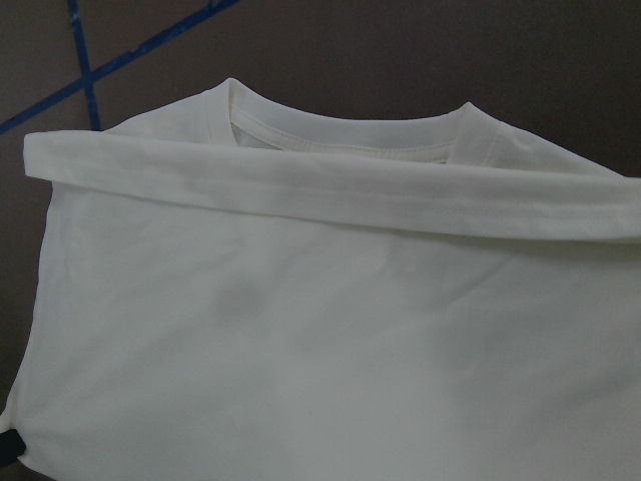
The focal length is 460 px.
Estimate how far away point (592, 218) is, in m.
0.24
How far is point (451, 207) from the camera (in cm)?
27.0
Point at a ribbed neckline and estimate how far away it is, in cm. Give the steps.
Position in the image: (342, 126)
Edges: (209, 109), (494, 138)
Size in pixels = √((494 - 209)² + (138 - 109)²) = 286 px
True size ≈ 19.2 cm
Distance = focal length × true size / size in pixels = 460 × 19.2 / 286 = 30.9 cm
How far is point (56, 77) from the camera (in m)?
0.40
